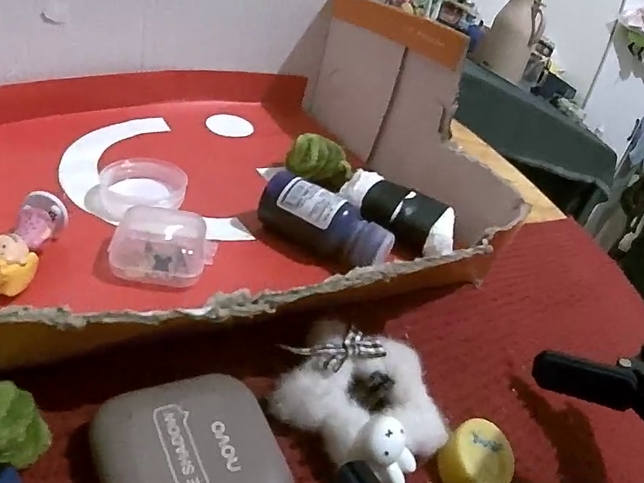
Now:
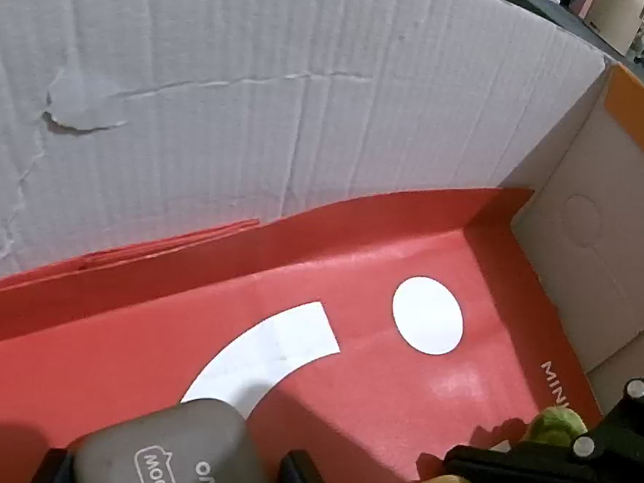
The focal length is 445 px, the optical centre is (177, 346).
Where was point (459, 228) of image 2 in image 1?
[258, 101]
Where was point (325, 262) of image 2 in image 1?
[167, 107]
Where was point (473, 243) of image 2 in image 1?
[268, 108]
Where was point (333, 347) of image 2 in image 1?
[166, 129]
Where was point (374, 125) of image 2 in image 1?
[179, 31]
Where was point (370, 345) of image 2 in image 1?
[189, 131]
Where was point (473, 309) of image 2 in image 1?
[262, 127]
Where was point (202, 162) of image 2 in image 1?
[100, 42]
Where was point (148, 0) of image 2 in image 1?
out of view
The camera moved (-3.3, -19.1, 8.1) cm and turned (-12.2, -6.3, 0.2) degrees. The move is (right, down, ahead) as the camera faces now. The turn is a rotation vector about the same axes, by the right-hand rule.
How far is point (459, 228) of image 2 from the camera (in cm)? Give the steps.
Match in image 1: (258, 101)
Lens distortion: too large to triangulate
Estimated depth ≈ 16.1 cm
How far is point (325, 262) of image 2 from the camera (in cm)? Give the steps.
Match in image 1: (167, 107)
Lens distortion: too large to triangulate
Estimated depth ≈ 15.5 cm
